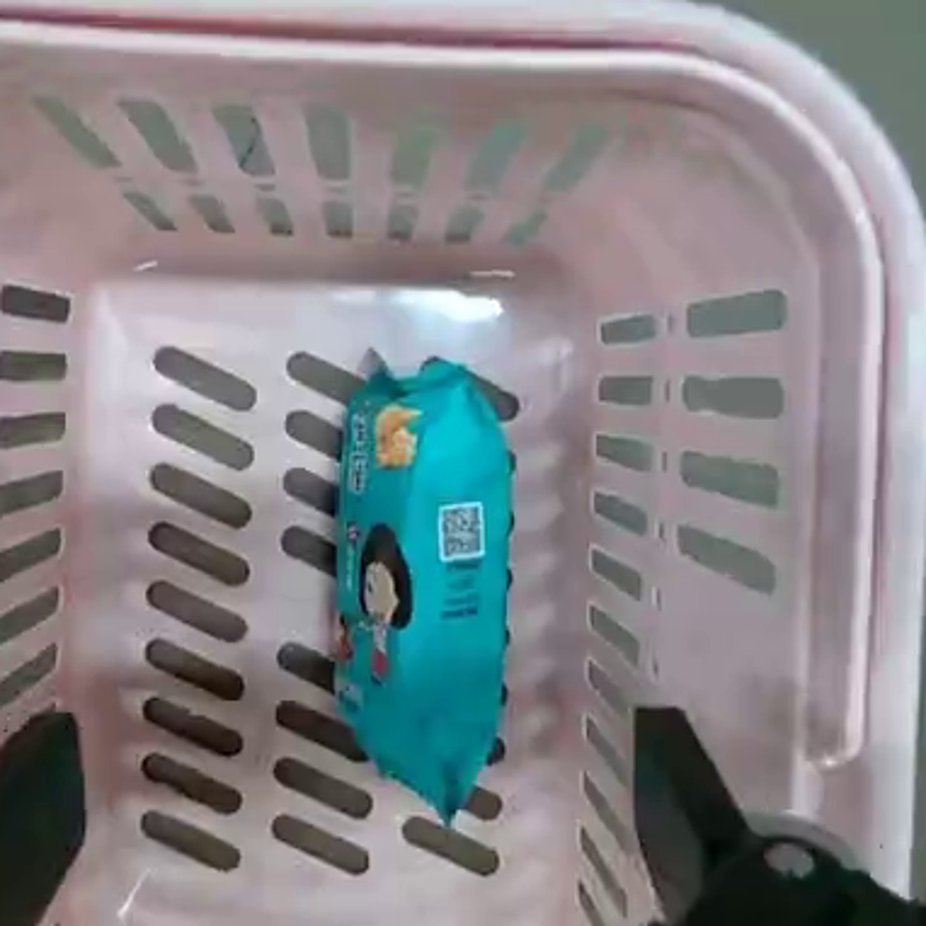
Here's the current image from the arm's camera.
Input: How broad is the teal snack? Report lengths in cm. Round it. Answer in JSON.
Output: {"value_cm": 5}
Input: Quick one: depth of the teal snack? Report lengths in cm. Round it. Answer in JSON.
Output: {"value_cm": 25}
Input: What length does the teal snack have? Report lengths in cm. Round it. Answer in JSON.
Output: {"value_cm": 11}
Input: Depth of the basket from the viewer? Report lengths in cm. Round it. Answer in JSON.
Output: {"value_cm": 14}
